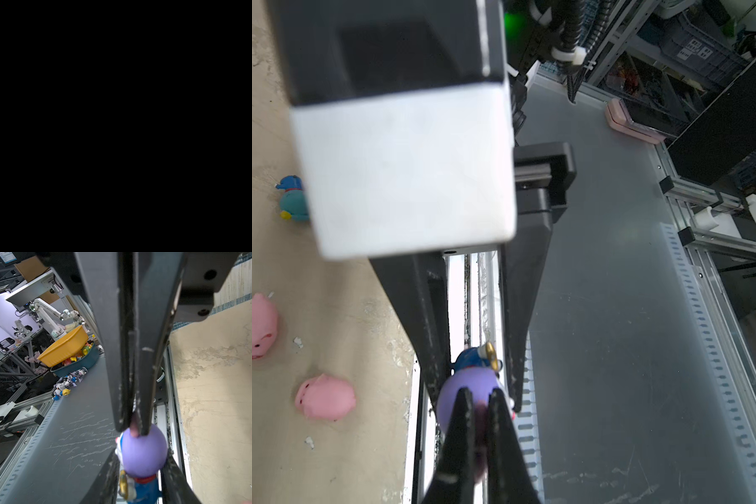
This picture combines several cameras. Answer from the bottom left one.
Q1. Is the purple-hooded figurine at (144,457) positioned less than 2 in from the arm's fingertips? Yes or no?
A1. yes

